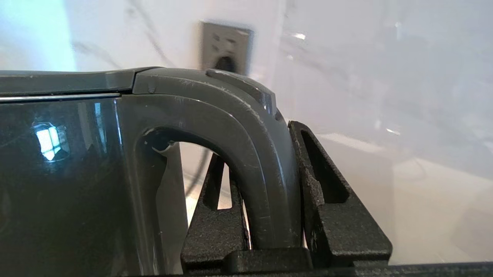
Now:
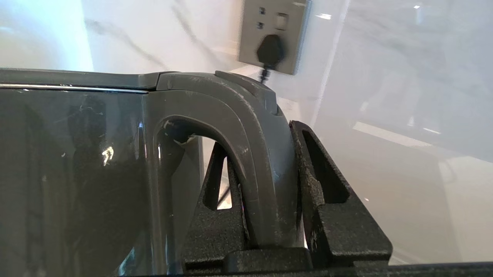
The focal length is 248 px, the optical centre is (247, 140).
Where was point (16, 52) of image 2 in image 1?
[7, 69]
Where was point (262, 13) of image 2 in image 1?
[217, 39]
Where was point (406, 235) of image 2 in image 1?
hidden
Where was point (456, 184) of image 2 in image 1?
[370, 175]
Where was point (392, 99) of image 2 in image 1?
[318, 108]
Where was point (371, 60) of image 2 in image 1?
[299, 77]
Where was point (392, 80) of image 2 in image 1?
[316, 92]
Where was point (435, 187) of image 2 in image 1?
[356, 178]
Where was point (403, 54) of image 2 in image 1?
[321, 72]
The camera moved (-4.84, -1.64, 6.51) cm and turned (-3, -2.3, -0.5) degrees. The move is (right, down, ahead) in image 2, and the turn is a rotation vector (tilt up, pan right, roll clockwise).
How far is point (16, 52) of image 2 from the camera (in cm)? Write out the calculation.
In image 1: (7, 69)
Lens distortion: small
Corrected for the turn = (7, 69) rotated by (3, 2.3, 0.5) degrees = (23, 56)
Parallax in x = 23 − 16 = 7 px, too small to triangulate
Depth by eye ≈ 41.9 cm
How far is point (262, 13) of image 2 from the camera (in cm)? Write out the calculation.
In image 1: (217, 39)
Lens distortion: small
Corrected for the turn = (217, 39) rotated by (3, 2.3, 0.5) degrees = (227, 24)
Parallax in x = 227 − 262 = -35 px
Pixels from centre = 227 − 247 = -20 px
Depth = (focal length × move right − pixels from centre × move ahead) ÷ parallax = (248 × (-4.84) − (-20) × 6.51) ÷ (-35) = (-1200.32 − (-130.2)) ÷ (-35) = -1070.12 ÷ (-35) = 30.6 cm
